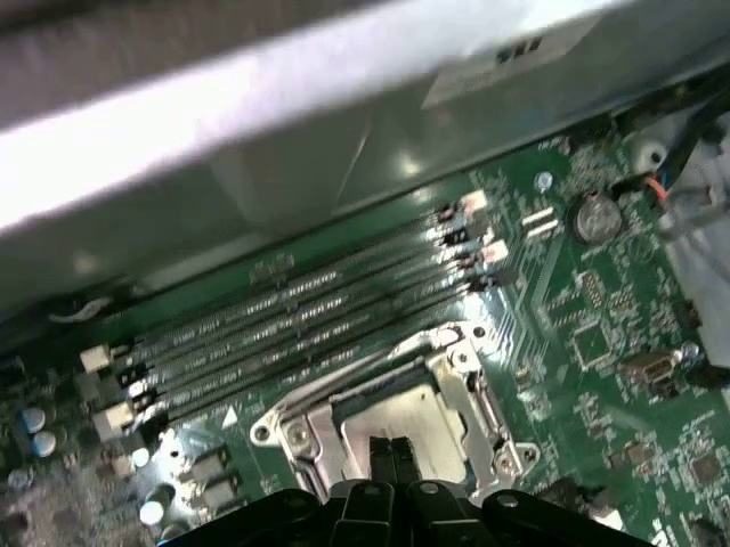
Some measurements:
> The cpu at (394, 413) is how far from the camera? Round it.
Depth: 0.17 m.
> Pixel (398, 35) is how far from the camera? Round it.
Depth: 0.03 m.
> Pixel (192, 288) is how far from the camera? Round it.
Depth: 0.17 m.
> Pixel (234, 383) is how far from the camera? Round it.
Depth: 0.17 m.
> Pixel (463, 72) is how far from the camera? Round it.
Depth: 0.07 m.
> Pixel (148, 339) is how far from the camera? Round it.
Depth: 0.16 m.
